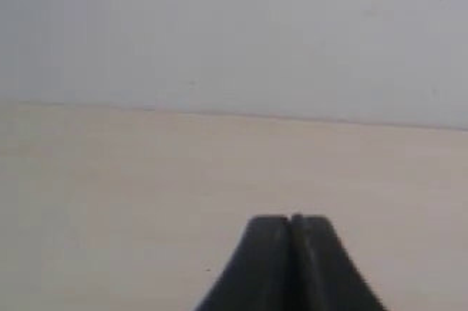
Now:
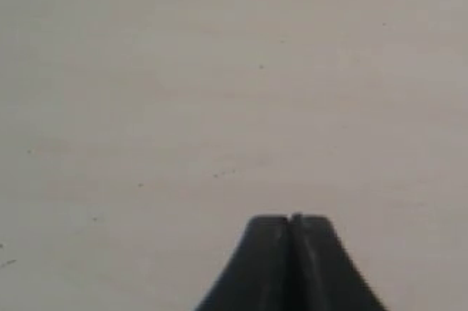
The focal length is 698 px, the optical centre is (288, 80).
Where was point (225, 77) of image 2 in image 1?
[178, 285]
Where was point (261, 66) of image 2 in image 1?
[212, 270]
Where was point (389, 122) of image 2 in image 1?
out of view
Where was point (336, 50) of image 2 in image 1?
hidden
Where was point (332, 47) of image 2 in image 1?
hidden
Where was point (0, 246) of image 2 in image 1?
out of view
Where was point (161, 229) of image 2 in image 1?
out of view
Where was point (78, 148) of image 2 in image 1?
out of view
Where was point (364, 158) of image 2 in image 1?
out of view
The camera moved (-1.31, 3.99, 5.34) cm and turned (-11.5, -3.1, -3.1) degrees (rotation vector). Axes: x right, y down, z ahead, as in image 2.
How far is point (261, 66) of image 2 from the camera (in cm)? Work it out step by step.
In image 1: (212, 270)
Lens distortion: small
With the camera's turn undone = (212, 270) rotated by (11.5, 3.1, 3.1) degrees = (246, 122)
Shift in y = 122 − 66 = 56 px
Pixels from centre = 122 − 80 = 42 px
Depth = (focal length × move down − pixels from centre × move ahead) / shift = (698 × 3.99 − 42 × 5.34) / 56 = (2785.02 − 224.28) / 56 = 2560.74 / 56 = 45.7 cm
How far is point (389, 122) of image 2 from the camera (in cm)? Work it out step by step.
In image 1: out of view, so can't triangulate
Depth ≈ 42.8 cm
